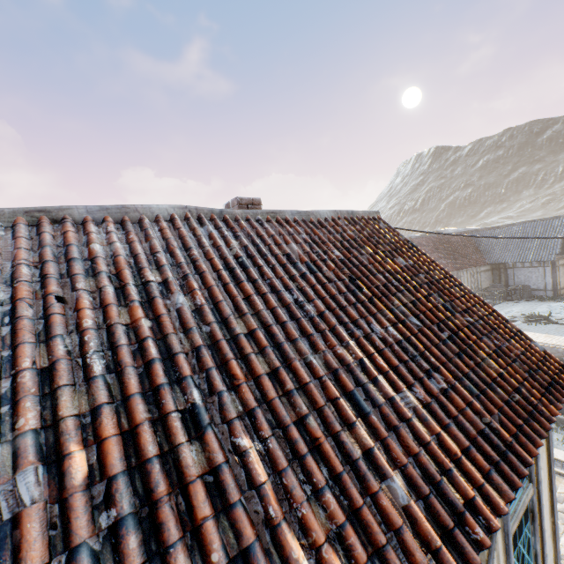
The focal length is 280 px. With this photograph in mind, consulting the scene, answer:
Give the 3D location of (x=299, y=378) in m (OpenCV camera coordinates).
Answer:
(0.15, 0.86, 2.52)

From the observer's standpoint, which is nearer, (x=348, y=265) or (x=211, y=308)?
(x=211, y=308)

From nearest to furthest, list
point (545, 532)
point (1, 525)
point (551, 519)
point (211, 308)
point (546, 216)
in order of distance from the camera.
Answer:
point (1, 525), point (211, 308), point (545, 532), point (551, 519), point (546, 216)

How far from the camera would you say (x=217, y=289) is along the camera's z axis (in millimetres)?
2943

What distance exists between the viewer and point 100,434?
1737 mm

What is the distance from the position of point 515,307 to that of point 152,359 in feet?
81.6

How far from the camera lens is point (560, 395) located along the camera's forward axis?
3.67m

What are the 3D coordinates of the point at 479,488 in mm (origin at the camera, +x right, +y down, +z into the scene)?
(1628, 1700, 2320)

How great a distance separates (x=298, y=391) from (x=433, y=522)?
1299 millimetres

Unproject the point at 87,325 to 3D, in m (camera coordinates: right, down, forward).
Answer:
(-1.52, 0.34, 2.20)

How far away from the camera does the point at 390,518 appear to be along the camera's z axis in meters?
1.93

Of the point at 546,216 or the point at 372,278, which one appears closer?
the point at 372,278

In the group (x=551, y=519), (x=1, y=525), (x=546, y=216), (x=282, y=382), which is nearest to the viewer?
(x=1, y=525)

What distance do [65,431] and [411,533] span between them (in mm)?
2346

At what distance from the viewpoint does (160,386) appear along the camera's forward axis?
80.7 inches

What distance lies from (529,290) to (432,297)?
23402mm

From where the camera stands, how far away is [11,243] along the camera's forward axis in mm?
2605

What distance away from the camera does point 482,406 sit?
306 centimetres

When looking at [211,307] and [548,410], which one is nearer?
[211,307]

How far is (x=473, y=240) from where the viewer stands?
26.2 m

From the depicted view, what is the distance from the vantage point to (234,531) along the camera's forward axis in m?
1.63

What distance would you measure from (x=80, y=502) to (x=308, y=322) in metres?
2.24

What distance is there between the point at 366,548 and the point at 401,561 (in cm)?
25
